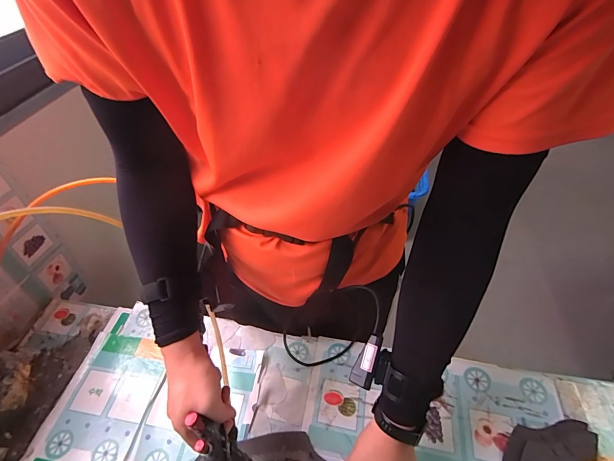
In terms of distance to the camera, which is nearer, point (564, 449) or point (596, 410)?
point (564, 449)

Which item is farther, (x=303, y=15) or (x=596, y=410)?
(x=596, y=410)

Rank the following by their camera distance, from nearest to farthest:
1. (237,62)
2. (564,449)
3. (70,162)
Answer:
1. (237,62)
2. (564,449)
3. (70,162)

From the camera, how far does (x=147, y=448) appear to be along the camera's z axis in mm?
497

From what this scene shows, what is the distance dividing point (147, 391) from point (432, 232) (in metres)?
0.518

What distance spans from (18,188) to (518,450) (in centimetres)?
93.0

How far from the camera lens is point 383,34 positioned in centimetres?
22.8

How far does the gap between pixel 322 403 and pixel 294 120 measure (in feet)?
1.487

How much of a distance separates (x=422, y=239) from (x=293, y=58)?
26.6 cm

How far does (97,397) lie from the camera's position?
553mm

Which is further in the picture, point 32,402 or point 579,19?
point 32,402

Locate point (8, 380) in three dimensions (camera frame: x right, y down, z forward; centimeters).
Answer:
(-45.6, 22.8, 49.1)

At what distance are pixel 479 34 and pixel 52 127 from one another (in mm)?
755

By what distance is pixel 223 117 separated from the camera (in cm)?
27.7

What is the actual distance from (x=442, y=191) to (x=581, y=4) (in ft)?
0.640

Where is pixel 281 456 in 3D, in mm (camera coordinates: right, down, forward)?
(-38, 330, 489)

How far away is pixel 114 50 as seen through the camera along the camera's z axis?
0.243 metres

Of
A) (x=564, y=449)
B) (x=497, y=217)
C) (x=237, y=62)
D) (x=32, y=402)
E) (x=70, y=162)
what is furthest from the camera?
(x=70, y=162)

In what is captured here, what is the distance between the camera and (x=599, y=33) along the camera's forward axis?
9.01 inches

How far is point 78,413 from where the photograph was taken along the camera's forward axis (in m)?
0.533

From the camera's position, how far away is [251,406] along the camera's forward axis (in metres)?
0.537

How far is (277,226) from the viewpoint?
376mm

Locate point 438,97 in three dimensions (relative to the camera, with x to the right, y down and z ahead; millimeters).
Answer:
(97, -99, 256)
